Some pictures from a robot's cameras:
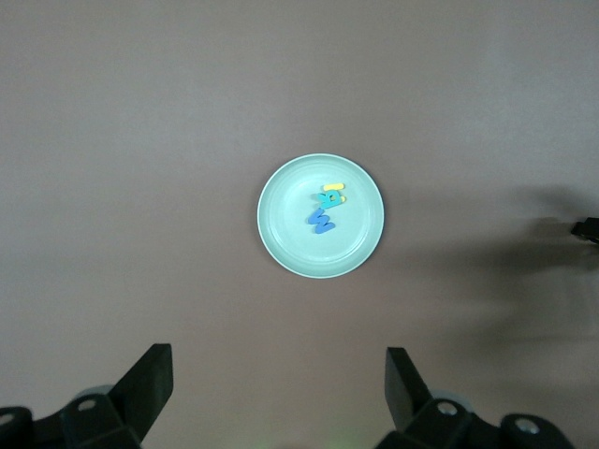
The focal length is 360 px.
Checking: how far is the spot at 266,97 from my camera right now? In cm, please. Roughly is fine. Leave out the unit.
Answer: 57
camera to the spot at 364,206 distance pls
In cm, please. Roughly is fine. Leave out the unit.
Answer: 58
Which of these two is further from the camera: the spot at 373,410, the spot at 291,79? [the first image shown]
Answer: spot at 373,410
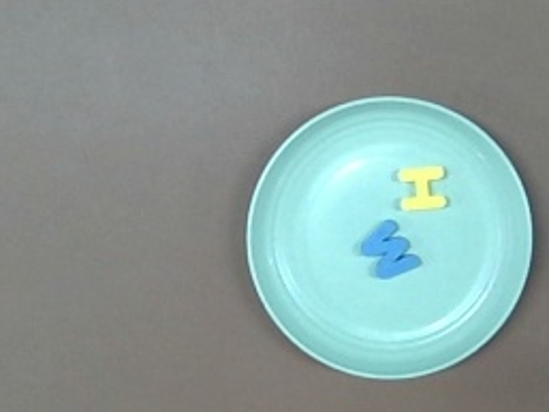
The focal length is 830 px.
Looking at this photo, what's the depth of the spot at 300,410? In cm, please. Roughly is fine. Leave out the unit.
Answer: 62
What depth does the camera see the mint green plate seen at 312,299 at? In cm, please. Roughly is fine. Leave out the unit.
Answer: 60
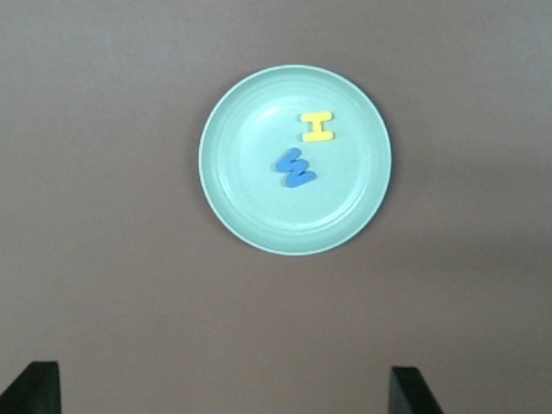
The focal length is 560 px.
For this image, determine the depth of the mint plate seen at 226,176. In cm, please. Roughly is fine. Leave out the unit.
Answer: 60
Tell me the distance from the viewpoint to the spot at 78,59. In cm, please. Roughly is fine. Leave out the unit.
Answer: 59
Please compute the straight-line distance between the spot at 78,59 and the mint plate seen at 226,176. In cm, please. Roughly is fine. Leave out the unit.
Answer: 21
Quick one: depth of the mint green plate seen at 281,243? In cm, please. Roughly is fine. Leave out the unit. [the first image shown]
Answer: 60
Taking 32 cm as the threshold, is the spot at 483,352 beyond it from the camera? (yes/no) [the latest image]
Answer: yes
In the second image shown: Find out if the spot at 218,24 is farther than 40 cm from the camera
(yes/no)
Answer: yes
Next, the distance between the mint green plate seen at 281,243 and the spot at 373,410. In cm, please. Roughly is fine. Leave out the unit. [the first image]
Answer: 35
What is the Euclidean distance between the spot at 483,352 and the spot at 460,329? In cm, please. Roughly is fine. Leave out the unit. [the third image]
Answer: 4
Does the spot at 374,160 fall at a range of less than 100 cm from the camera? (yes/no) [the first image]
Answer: yes
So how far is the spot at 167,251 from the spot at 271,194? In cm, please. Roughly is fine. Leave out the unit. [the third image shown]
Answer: 14
